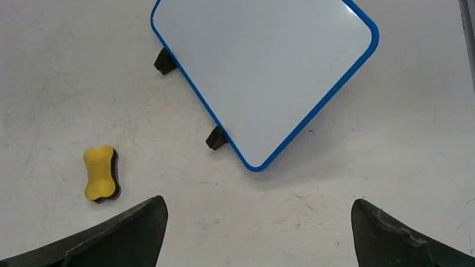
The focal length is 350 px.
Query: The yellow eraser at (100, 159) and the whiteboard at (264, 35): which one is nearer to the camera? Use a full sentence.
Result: Between the yellow eraser at (100, 159) and the whiteboard at (264, 35), the one closer to the camera is the whiteboard.
